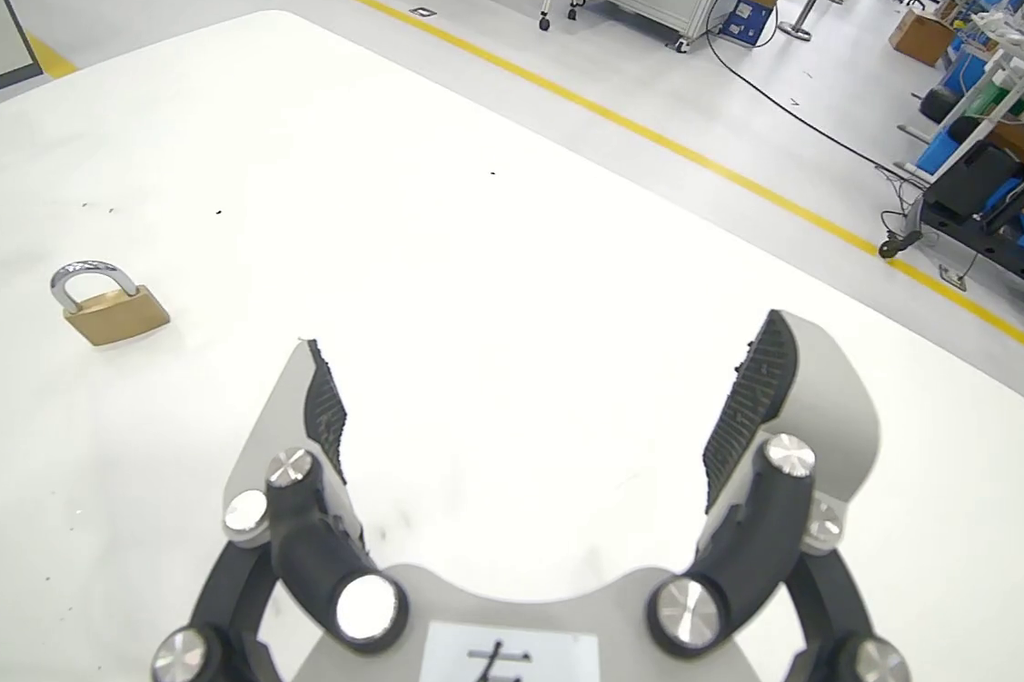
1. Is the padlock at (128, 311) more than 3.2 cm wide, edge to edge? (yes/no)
yes
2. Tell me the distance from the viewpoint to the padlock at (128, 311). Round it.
about 10 in
